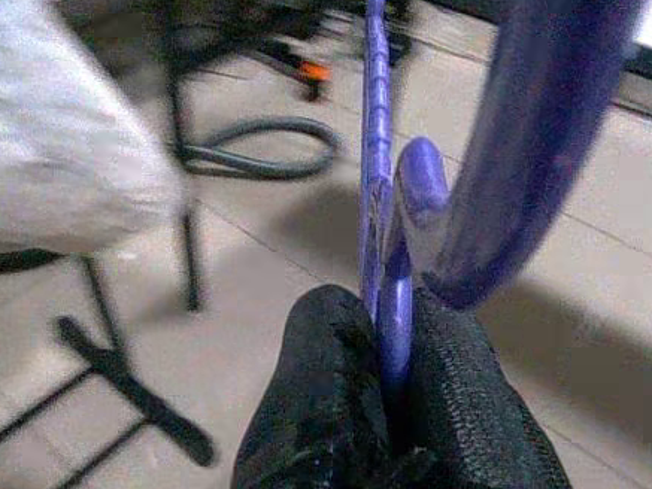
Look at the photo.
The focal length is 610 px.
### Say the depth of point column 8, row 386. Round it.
That's 94 cm.

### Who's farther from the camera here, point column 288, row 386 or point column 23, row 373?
It's point column 23, row 373.

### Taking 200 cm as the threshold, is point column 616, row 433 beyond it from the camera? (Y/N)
N

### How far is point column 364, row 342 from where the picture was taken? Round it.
Maybe 7 cm.

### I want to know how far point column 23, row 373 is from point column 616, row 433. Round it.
The distance is about 93 cm.

